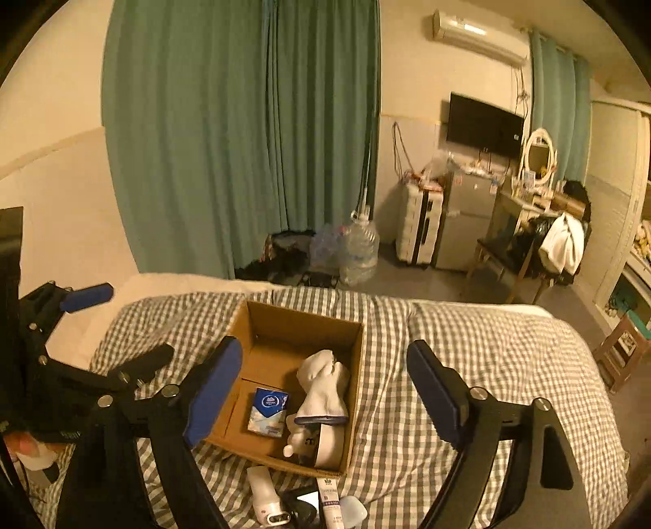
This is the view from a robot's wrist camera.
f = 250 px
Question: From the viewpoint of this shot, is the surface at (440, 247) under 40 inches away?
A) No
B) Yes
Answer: A

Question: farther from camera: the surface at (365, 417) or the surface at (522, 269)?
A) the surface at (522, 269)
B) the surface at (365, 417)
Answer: A

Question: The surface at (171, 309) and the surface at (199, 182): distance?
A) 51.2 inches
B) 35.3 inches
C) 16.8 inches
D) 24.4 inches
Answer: B

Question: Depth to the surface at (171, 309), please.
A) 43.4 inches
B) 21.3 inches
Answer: B

